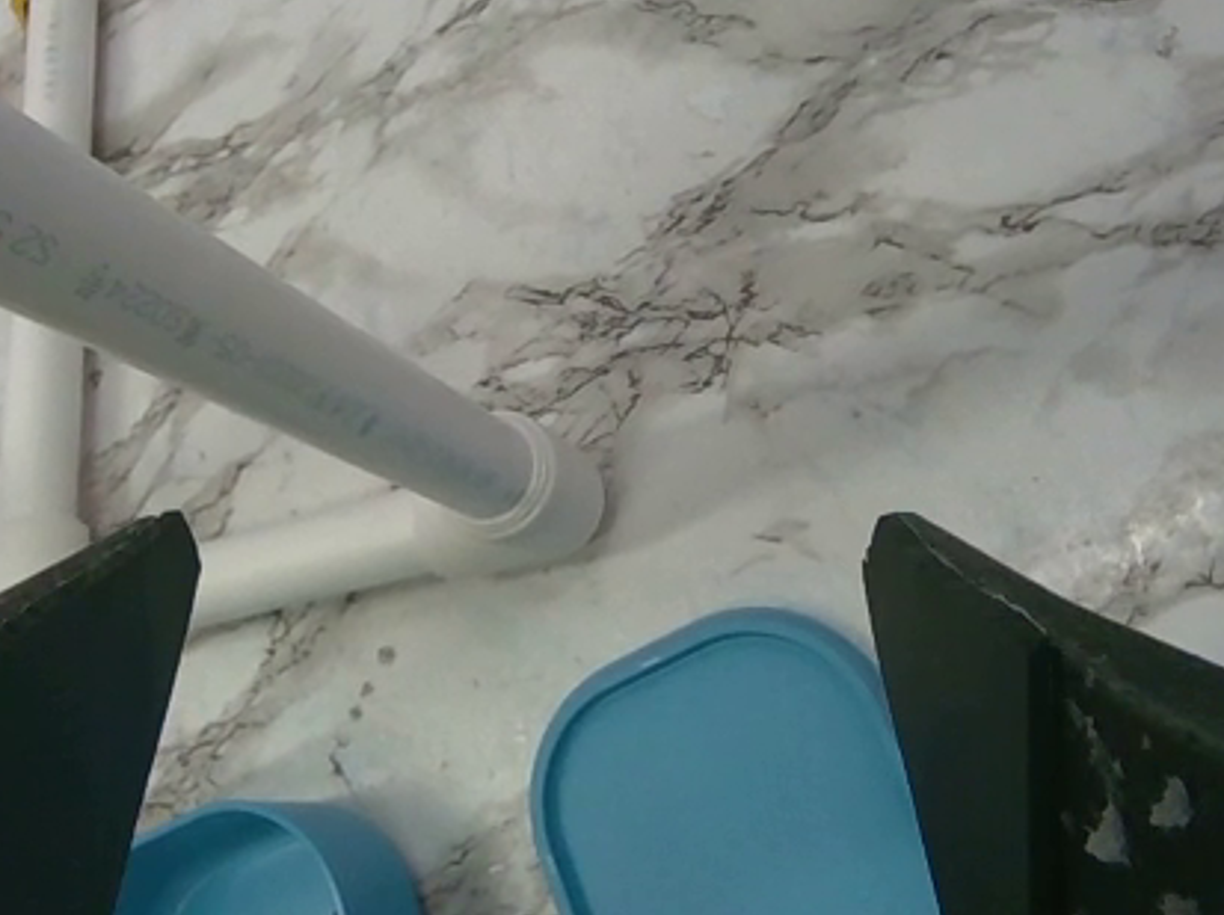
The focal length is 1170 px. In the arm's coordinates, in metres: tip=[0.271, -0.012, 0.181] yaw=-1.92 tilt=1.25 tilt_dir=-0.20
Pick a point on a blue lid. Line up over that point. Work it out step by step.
Blue lid: pixel (727, 839)
Going straight down, the gripper lands at: (813, 669)
Error right in the picture ≈ -0.025 m
Error up in the picture ≈ -0.040 m
Picture right, in the arm's axes = (cos(yaw), sin(yaw)) = (cos(-1.92), sin(-1.92)) = (-0.342, -0.940)
Picture up, in the arm's axes = (-sin(yaw), cos(yaw)) = (0.940, -0.342)
Move = error right * picture right + error up * picture up = -0.025 * (-0.342, -0.940) + (-0.040) * (0.940, -0.342) = (-0.029, 0.037) m
Goal = tip + move = (0.271, -0.012) + (-0.029, 0.037) = (0.242, 0.025) m
Length of the move = sqrt((-0.029)^2 + 0.037^2) = 0.047 m
Lined up already (within 0.02 m)? 0.047 >= 0.02, so no
